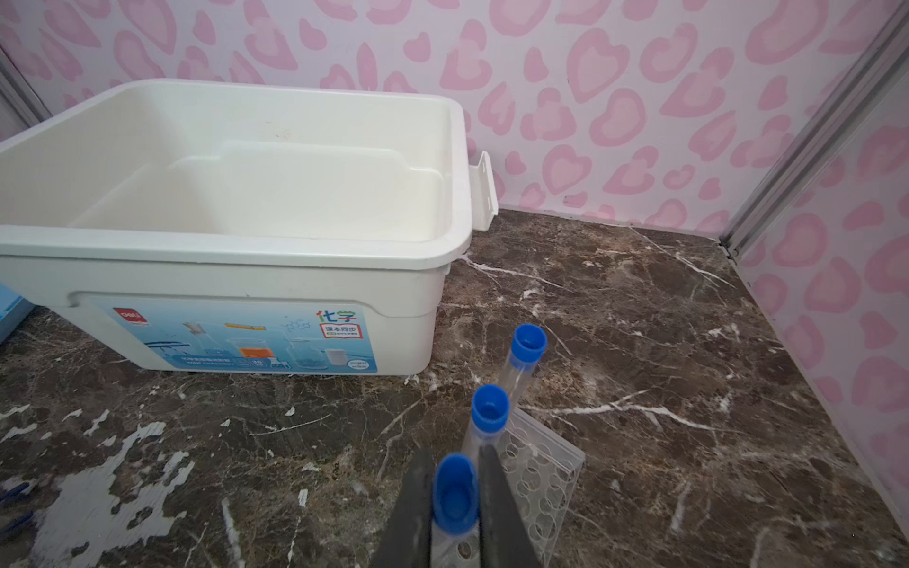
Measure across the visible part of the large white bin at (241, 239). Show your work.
Physical span ≈ 25.9 cm
Edges: (242, 371), (251, 85)
Span in pixels = √((251 − 242)² + (371 − 85)²) = 286 px
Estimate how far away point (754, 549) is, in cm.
23.9
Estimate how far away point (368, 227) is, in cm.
41.1
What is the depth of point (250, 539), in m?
0.225
